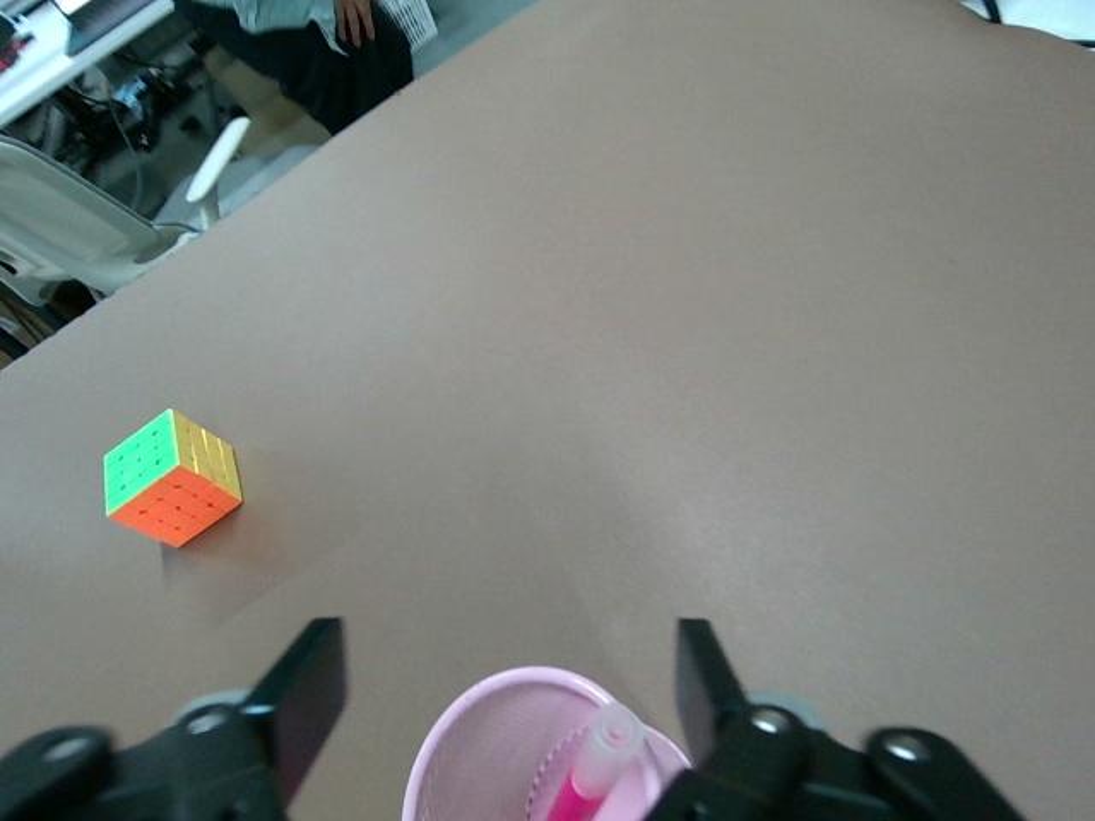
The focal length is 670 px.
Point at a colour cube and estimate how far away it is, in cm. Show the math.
Pixel: (173, 479)
Opposite edges: (115, 520), (223, 442)
Size in the image = sqrt((223 - 115)^2 + (520 - 442)^2) = 133 px
Physical size ≈ 8.8 cm
Distance from the camera = focal length * physical size / size in the image = 670 * 8.8 / 133 = 44.3 cm
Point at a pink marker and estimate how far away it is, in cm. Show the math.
Pixel: (609, 748)
Opposite edges: (575, 757), (618, 779)
Size in the image = sqrt((618 - 575)^2 + (779 - 757)^2) = 48 px
Physical size ≈ 1.5 cm
Distance from the camera = focal length * physical size / size in the image = 670 * 1.5 / 48 = 20.9 cm
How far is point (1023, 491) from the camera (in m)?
0.289
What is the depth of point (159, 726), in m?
0.401
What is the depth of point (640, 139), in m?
0.514
